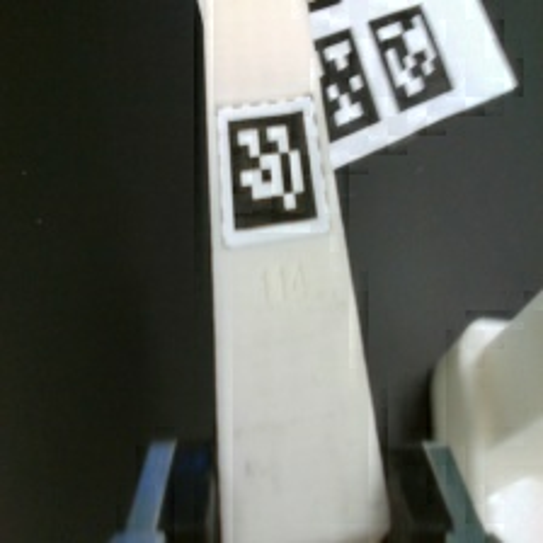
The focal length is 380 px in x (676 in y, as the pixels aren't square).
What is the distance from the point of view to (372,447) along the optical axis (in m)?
0.082

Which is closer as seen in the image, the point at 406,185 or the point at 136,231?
the point at 136,231

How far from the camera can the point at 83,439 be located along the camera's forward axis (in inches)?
7.05

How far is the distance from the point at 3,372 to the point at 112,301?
5.1cm

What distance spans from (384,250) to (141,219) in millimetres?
140

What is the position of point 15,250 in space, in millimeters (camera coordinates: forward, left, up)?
(198, 134, 5)

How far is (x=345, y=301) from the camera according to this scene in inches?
3.55

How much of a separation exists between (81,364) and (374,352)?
0.496 ft

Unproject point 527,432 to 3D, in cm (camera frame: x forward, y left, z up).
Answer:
(15.7, -10.3, -3.8)

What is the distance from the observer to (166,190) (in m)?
0.219

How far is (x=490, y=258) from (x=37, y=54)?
28.6 cm

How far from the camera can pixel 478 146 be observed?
10.31 inches

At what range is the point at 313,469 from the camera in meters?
0.079

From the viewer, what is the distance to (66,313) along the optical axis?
193 mm

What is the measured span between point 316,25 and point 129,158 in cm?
13.6

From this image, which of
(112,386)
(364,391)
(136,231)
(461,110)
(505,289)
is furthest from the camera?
(461,110)

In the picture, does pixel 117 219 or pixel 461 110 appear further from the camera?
pixel 461 110

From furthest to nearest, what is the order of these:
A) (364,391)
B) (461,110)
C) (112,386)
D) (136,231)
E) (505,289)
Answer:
(461,110), (505,289), (136,231), (112,386), (364,391)

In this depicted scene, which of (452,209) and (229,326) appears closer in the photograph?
(229,326)

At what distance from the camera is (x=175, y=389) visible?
0.191 m

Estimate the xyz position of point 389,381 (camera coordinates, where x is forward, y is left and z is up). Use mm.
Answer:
(208, -62, -35)

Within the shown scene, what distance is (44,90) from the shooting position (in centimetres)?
22.5

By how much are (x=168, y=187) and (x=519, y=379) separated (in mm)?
181
